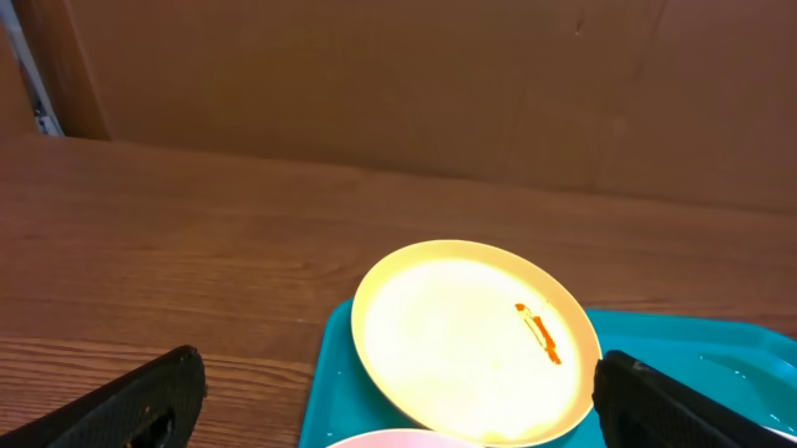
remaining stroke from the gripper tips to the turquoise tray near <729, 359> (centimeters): 18.5
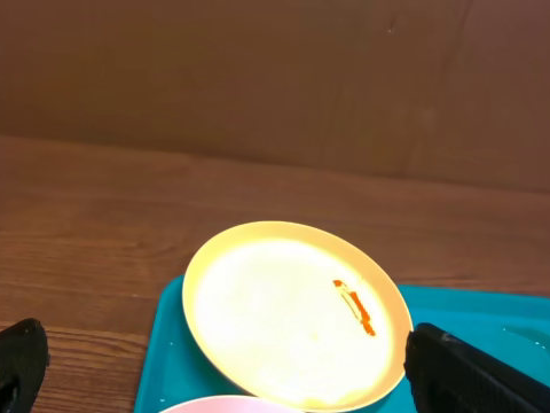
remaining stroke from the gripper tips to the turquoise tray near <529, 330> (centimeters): 18.5
